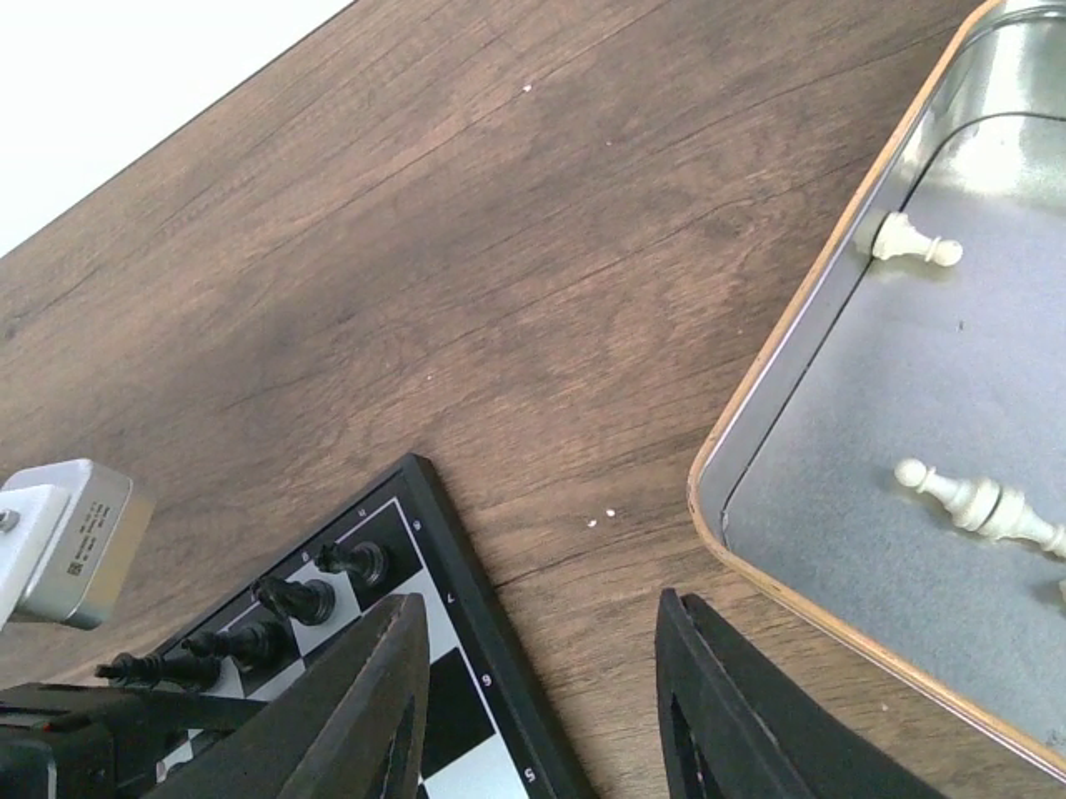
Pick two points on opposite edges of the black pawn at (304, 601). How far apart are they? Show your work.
Actual size ≈ 3.0 cm
Endpoints: (256, 598), (334, 604)
Size in pixels = sqrt((334 - 256)^2 + (604 - 598)^2) = 78 px
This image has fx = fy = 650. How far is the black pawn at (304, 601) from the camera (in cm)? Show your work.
Depth = focal length * actual size / size in pixels = 650 * 3.0 / 78 = 25.0 cm
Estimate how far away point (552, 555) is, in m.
0.242
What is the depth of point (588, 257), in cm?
28.1
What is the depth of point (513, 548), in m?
0.249
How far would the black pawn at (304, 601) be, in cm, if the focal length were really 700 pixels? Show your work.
Depth = focal length * actual size / size in pixels = 700 * 3.0 / 78 = 26.9 cm
